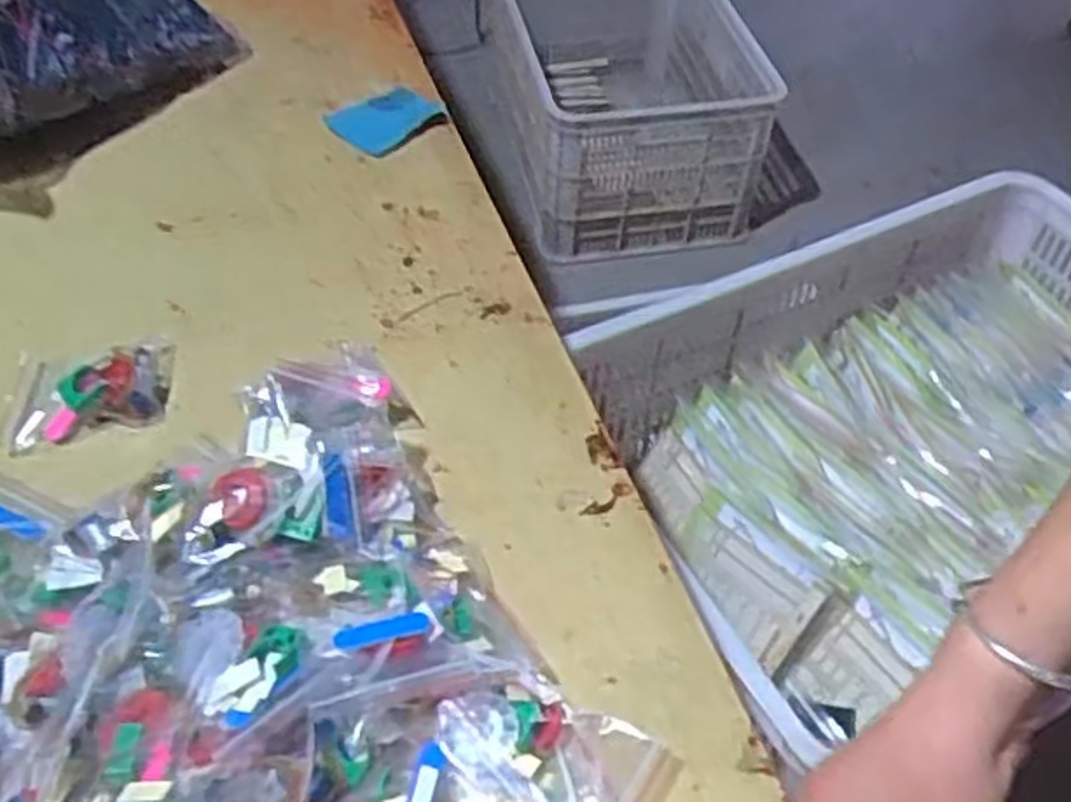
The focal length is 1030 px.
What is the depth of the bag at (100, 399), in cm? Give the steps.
Endpoints: (12, 417), (173, 379)
Real size ≈ 10.8 cm
Size in the image = √((173 − 12)² + (417 − 379)²) = 165 px
Distance = focal length × real size ÷ size in the image = 1030 × 10.8 ÷ 165 = 67.4 cm
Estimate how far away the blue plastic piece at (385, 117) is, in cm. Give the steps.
Endpoints: (341, 139), (439, 103)
Real size ≈ 9.2 cm
Size in the image = √((439 − 341)² + (139 − 103)²) = 104 px
Distance = focal length × real size ÷ size in the image = 1030 × 9.2 ÷ 104 = 91.1 cm
